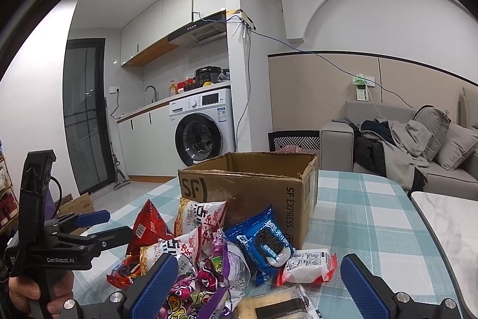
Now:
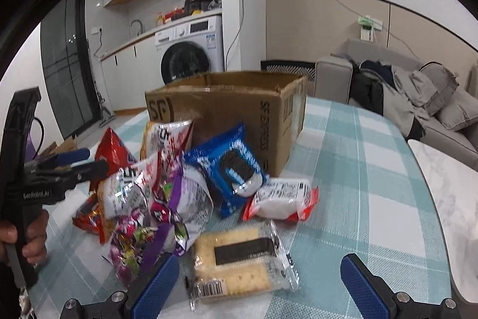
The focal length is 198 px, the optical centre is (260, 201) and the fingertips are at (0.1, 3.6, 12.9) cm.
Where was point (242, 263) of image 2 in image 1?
out of view
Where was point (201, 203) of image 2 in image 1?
[242, 273]
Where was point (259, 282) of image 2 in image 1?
out of view
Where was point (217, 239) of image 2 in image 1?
[256, 301]
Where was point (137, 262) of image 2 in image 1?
out of view
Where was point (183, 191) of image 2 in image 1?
[230, 263]
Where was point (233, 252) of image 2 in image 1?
[271, 311]
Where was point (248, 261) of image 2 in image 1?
[285, 317]
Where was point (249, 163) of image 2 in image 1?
[279, 239]
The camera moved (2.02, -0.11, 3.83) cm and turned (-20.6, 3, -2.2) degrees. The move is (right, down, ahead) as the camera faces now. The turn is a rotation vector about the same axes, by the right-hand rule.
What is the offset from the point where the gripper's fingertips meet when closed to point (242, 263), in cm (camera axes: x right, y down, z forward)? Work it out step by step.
In image 1: out of view, so can't triangulate
Depth by eye ≈ 14.4 cm
Right of the camera ≈ -1.3 cm
Down from the camera ≈ 4.7 cm
Offset = (right, down, depth) - fingertips = (-1.3, 4.7, 14.4) - (0.1, 3.6, 12.9) = (-1.4, 1.1, 1.5) cm
Between the fingers? maybe
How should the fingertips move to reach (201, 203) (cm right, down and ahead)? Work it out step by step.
In image 1: (242, 273)
Lens distortion: small
Without the rotation = (242, 273) rotated by (20.6, -3, 2.2) degrees = (232, 198)
Shift in x = 232 - 201 = 31 px
Pixels from centre = 232 - 260 = -28 px
Depth = (focal length * move right - pixels from centre * move ahead) / shift = (198 * 2.02 - (-28) * 3.83) / 31 = (399.96 - (-107.24)) / 31 = 507.2 / 31 = 16.4 cm
Right of the camera = (x - centre x) * depth / focal length = (201 - 260) * 16.4 / 198 = -4.9 cm
Down from the camera = (y - centre y) * depth / focal length = (203 - 201) * 16.4 / 198 = 0.2 cm
Offset = (right, down, depth) - fingertips = (-4.9, 0.2, 16.4) - (0.1, 3.6, 12.9) = (-5.0, -3.4, 3.5) cm
Between the fingers? no
